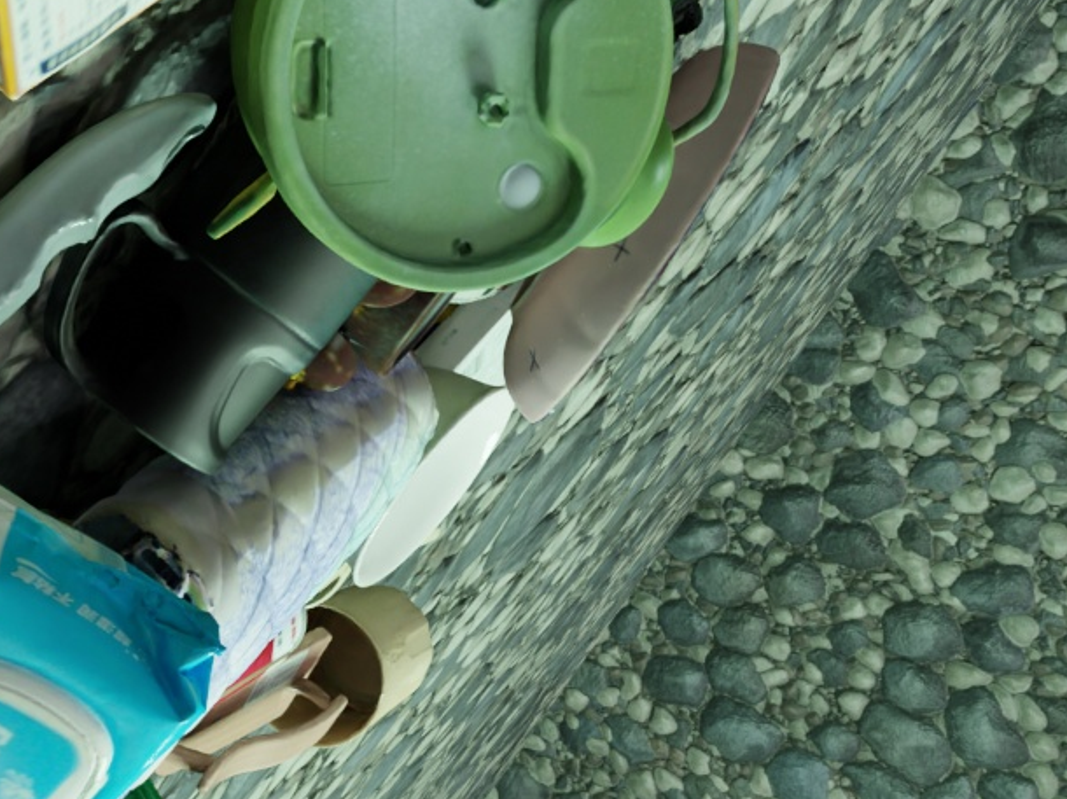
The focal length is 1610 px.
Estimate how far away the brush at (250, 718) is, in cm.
84.1
